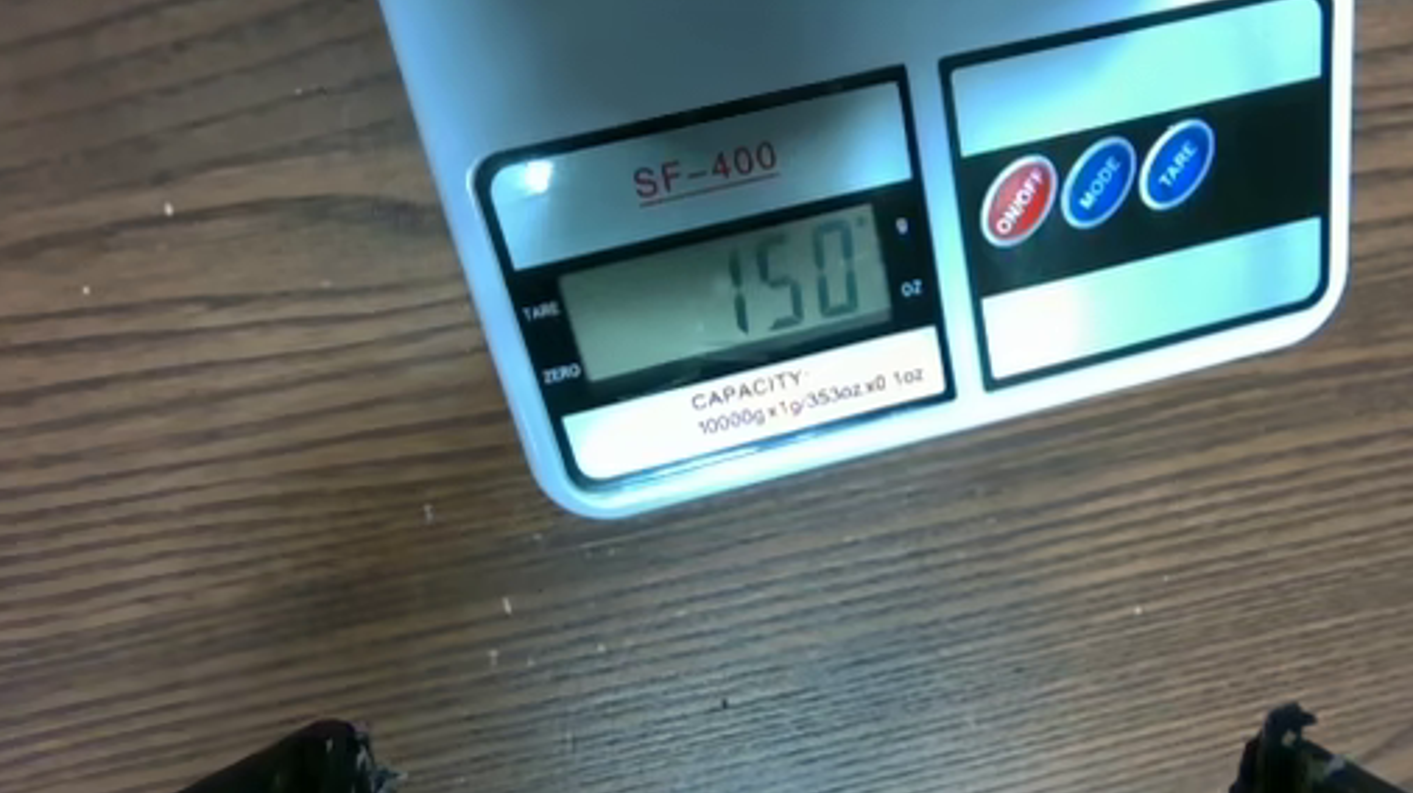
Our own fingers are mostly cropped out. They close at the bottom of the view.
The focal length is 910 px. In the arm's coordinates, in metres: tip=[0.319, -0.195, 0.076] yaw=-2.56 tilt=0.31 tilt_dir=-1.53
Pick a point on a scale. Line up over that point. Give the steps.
Scale: at (897, 230)
Spot straight below the gripper: (744, 545)
Offset right in the image ≈ 0.025 m
Offset up in the image ≈ 0.059 m
Image right, in the arm's axes = (cos(yaw), sin(yaw)) = (cos(-2.56), sin(-2.56)) = (-0.836, -0.549)
Image up, in the arm's axes = (-sin(yaw), cos(yaw)) = (0.549, -0.836)
Move = offset right * image right + offset up * image up = 0.025 * (-0.836, -0.549) + 0.059 * (0.549, -0.836) = (0.011, -0.063) m
Goal = tip + move = (0.319, -0.195) + (0.011, -0.063) = (0.330, -0.258) m
Distance to move = sqrt(0.011^2 + (-0.063)^2) = 0.064 m
Lined up to begin with (within 0.02 m)? 0.064 >= 0.02, so no
